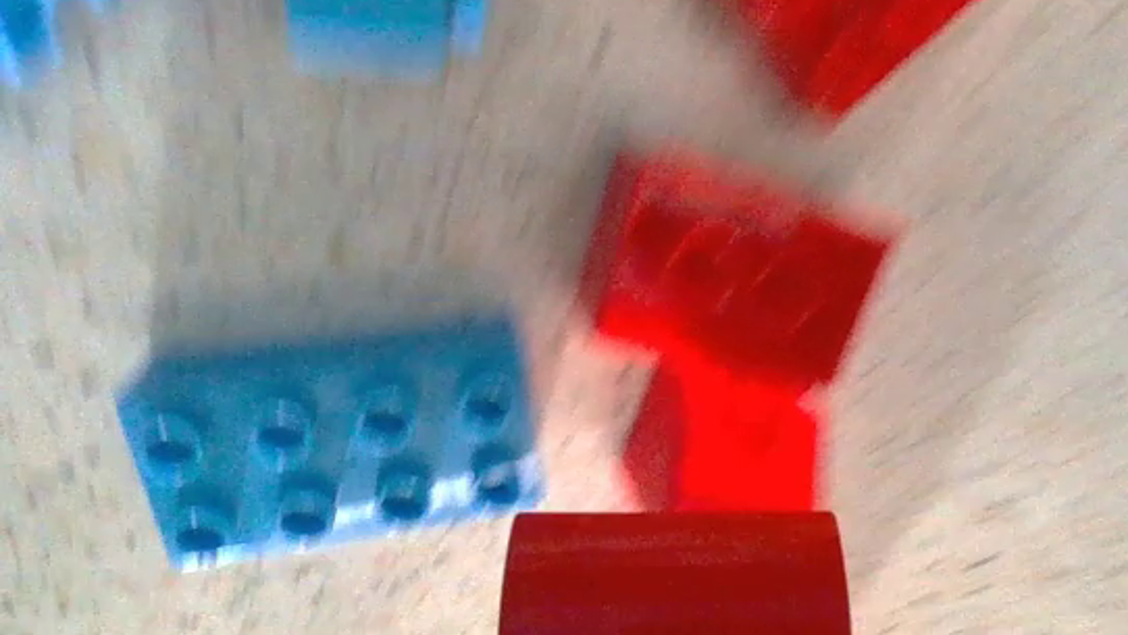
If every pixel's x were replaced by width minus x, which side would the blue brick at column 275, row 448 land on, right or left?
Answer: right
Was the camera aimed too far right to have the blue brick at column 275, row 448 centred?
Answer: yes
